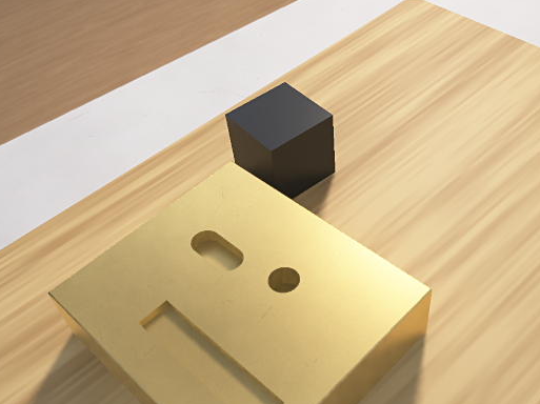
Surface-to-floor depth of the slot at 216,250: 0.6 cm
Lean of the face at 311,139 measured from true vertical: 0°
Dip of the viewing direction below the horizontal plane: 45°
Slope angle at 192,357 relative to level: 0°
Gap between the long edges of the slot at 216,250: 1.1 cm
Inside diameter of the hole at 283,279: 1.1 cm
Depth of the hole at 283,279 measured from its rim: 0.9 cm
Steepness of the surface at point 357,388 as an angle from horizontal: 90°
